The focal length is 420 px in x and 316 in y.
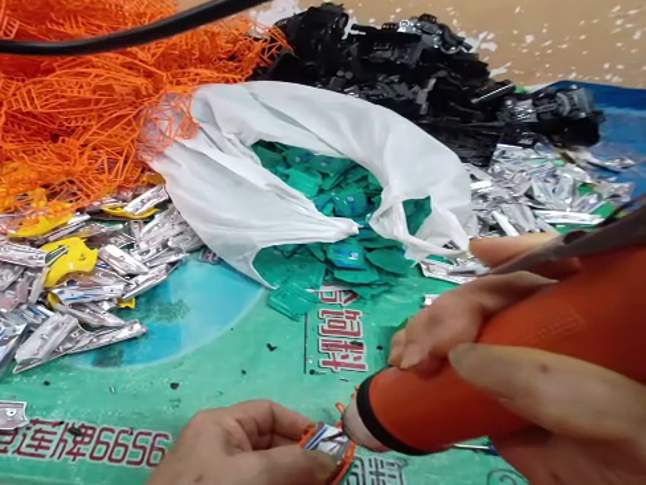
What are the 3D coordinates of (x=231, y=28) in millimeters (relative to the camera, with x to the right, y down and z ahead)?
(-140, -433, 610)

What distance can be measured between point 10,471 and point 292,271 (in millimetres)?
292

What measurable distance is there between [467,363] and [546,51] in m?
0.946

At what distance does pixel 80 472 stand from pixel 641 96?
1195mm

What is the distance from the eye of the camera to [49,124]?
0.415 meters

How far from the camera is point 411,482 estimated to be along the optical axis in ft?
0.986

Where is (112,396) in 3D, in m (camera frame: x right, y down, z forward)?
(-0.157, 0.153, 0.293)

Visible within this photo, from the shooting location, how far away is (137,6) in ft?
1.545

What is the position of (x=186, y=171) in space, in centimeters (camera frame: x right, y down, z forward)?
(-14.6, -10.1, 42.8)

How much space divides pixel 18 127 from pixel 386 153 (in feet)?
1.330

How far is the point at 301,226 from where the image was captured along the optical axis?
388 millimetres

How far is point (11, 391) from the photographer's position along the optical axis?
0.913 ft

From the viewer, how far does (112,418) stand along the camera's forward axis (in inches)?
11.09

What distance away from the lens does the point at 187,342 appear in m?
0.344

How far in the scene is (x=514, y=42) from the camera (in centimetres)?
82.1

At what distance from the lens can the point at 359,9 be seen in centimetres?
73.4
